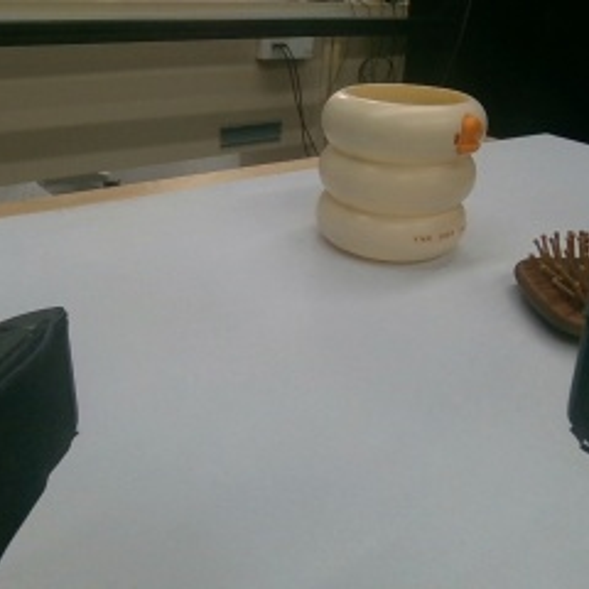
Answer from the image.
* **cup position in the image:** (396,173)
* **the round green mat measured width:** not in frame
